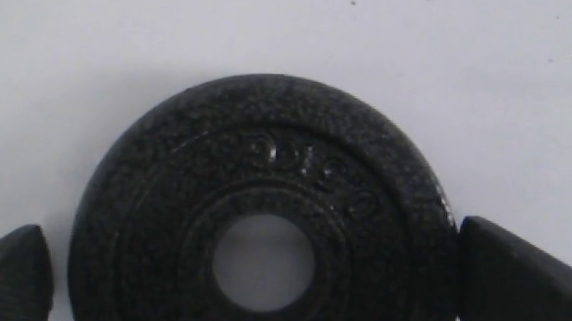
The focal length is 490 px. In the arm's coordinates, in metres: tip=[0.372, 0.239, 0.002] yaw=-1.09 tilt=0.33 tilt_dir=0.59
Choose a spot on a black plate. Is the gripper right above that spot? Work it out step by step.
Black plate: pixel (263, 245)
Going straight down, the gripper lands at: (256, 263)
Error right in the picture: about 0.001 m
Error up in the picture: about 0.005 m
Picture right, in the arm's axes = (cos(yaw), sin(yaw)) = (cos(-1.09), sin(-1.09)) = (0.462, -0.887)
Picture up, in the arm's axes = (-sin(yaw), cos(yaw)) = (0.887, 0.462)
Move = error right * picture right + error up * picture up = 0.001 * (0.462, -0.887) + 0.005 * (0.887, 0.462) = (0.005, 0.001) m
Goal = tip + move = (0.372, 0.239) + (0.005, 0.001) = (0.377, 0.240) m
Length of the move = sqrt(0.005^2 + 0.001^2) = 0.005 m
Lined up (within 0.02 m)? 0.005 < 0.02, so yes
